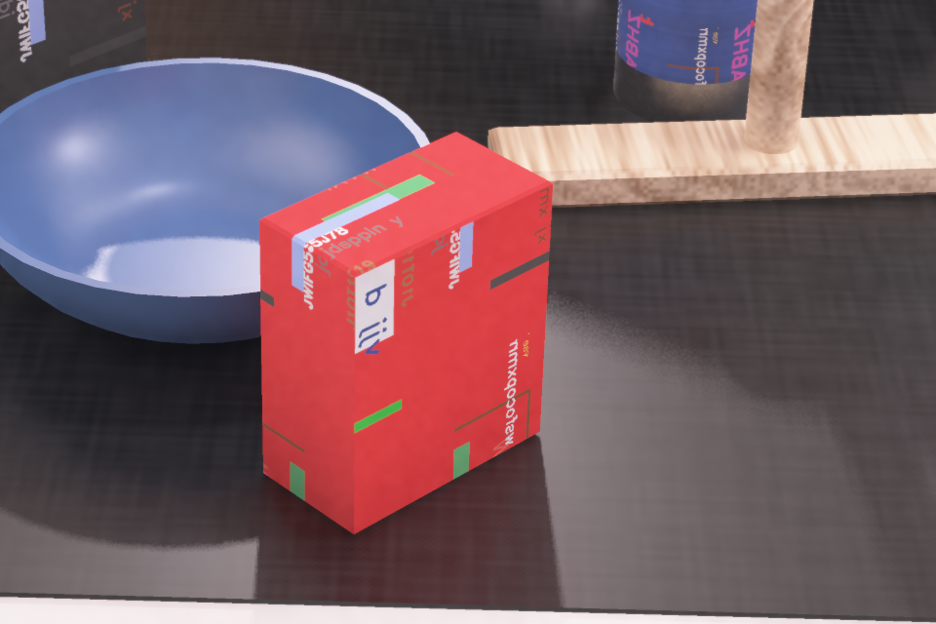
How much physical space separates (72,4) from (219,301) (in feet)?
0.532

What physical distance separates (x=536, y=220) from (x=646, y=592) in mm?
90

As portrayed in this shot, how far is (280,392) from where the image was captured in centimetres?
62.8

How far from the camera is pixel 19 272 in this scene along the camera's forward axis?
668 millimetres

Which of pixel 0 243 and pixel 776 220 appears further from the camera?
pixel 776 220

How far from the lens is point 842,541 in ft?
2.072

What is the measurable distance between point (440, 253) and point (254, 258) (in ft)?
0.416

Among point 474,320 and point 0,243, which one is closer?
point 474,320

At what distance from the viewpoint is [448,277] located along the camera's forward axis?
612mm

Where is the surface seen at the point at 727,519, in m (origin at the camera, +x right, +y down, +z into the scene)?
(0.062, 0.049, 0.638)

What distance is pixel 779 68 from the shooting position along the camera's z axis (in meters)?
0.748

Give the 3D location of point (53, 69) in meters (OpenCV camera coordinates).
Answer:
(-0.121, -0.071, 0.783)

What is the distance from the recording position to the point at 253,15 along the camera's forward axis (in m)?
0.854

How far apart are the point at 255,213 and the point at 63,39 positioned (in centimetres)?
8.8

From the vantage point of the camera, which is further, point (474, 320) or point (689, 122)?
point (689, 122)

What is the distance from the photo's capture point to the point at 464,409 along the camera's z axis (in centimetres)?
63.8

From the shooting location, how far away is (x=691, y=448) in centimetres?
66.2

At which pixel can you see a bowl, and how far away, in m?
(175, 185), 0.748 m
